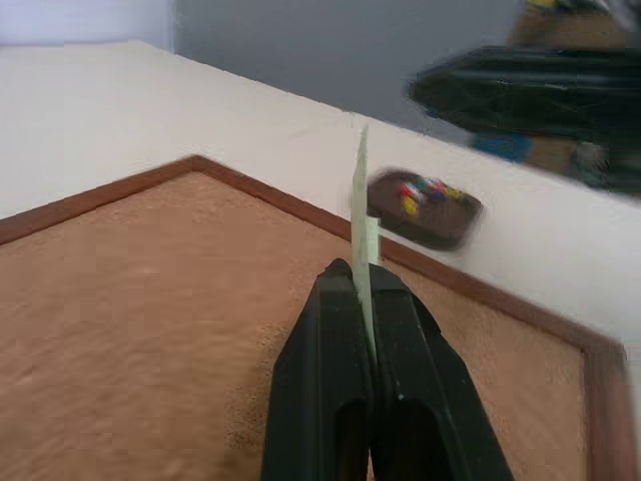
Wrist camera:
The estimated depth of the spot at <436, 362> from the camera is 6.3 centimeters.
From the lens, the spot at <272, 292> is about 19.7 centimeters away.
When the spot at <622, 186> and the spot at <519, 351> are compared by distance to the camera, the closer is the spot at <622, 186>.
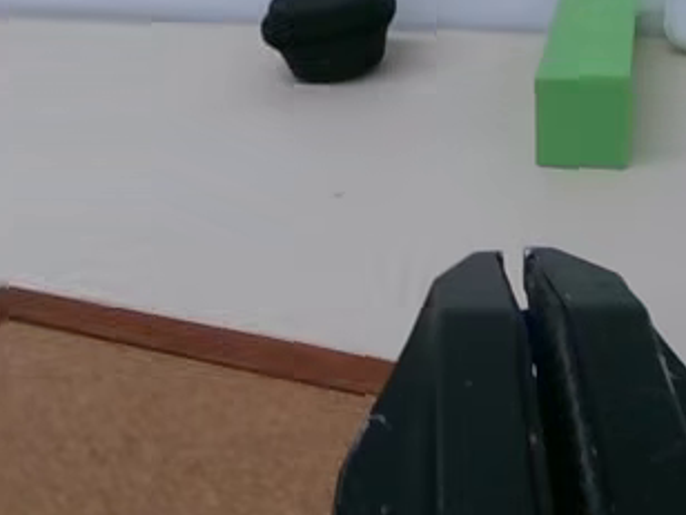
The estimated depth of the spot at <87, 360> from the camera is 32.4 centimeters.
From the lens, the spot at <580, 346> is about 7.2 centimeters away.
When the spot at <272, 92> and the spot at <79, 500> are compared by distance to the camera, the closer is the spot at <79, 500>.
